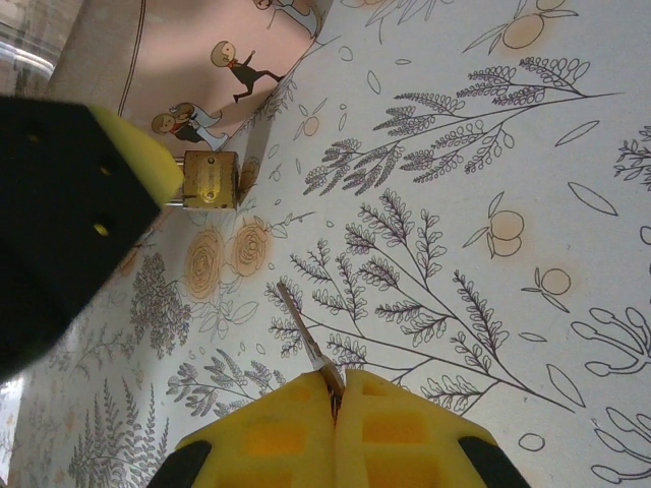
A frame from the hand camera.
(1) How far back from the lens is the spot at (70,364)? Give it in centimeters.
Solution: 33.7 centimeters from the camera.
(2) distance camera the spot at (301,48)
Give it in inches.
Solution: Maybe 7.4 inches.
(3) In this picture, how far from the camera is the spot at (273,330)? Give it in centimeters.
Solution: The spot at (273,330) sits about 17.3 centimeters away.
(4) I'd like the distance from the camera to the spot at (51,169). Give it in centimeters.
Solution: 9.6 centimeters.
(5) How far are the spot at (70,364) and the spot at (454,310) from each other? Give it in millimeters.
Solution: The distance is about 348 millimeters.
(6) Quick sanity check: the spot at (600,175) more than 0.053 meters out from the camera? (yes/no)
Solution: yes
